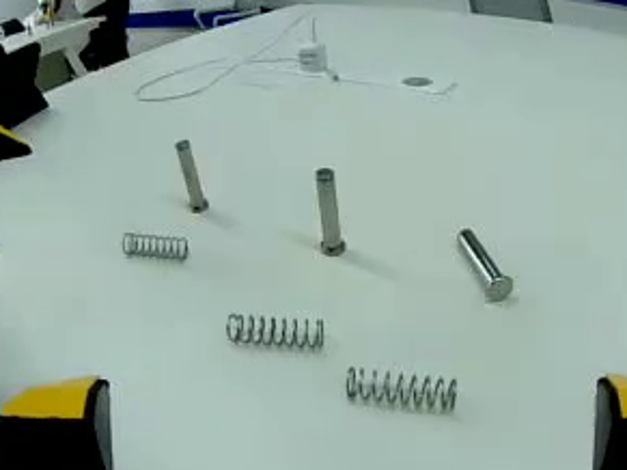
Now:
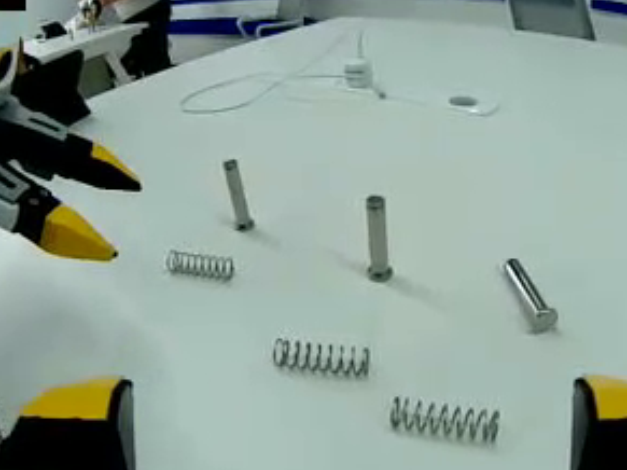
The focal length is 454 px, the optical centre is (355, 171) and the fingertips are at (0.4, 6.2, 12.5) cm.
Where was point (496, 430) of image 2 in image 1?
[454, 397]
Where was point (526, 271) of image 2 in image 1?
[480, 242]
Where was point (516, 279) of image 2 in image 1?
[469, 249]
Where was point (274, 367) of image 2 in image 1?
[229, 343]
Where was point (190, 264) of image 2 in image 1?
[145, 245]
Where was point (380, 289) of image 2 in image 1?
[333, 264]
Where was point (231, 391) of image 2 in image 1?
[187, 369]
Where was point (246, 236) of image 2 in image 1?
[201, 217]
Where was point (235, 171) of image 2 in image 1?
[188, 152]
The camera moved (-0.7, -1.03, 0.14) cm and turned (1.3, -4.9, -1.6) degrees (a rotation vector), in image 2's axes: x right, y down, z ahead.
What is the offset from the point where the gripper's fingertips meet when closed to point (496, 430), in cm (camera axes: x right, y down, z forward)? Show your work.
Match in image 1: (454, 397)
Lens distortion: too large to triangulate
Depth ~ 17.8 cm
Right of the camera ~ 6.5 cm
Down from the camera ~ 12.0 cm
From the fingertips = (right, down, depth) - fingertips = (6.5, 12.0, 17.8) - (0.4, 6.2, 12.5) = (6.1, 5.8, 5.3) cm
Between the fingers? no
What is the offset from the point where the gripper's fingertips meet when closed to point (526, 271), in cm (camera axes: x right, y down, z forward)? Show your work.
Match in image 1: (480, 242)
Lens distortion: too large to triangulate
Depth ~ 28.6 cm
Right of the camera ~ 11.6 cm
Down from the camera ~ 6.8 cm
From the fingertips = (right, down, depth) - fingertips = (11.6, 6.8, 28.6) - (0.4, 6.2, 12.5) = (11.2, 0.6, 16.1) cm
Between the fingers? no
